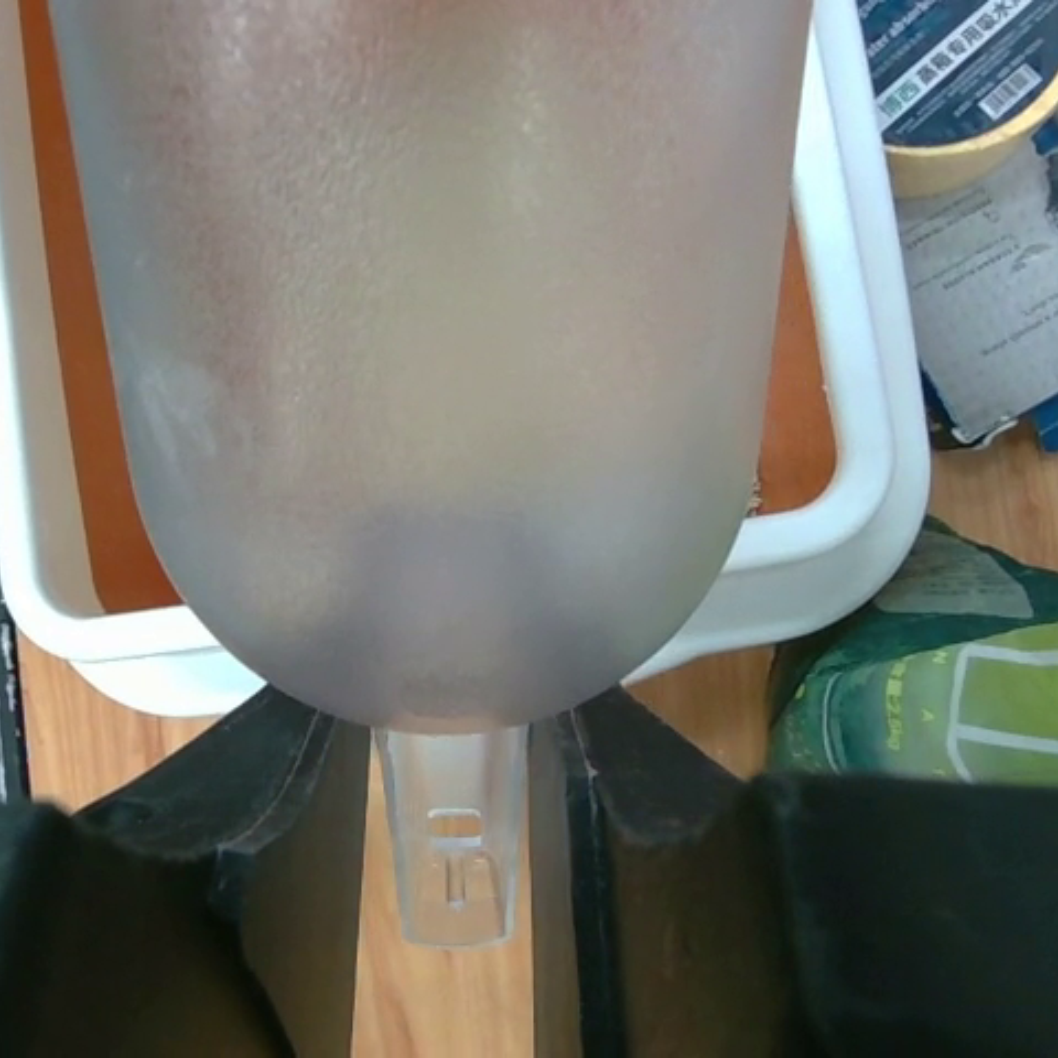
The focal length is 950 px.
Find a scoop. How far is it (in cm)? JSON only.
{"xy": [446, 333], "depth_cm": 7.7}
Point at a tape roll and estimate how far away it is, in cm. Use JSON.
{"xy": [984, 67], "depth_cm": 31.2}
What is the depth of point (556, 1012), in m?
0.085
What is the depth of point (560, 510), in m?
0.085
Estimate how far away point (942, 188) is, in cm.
34.2
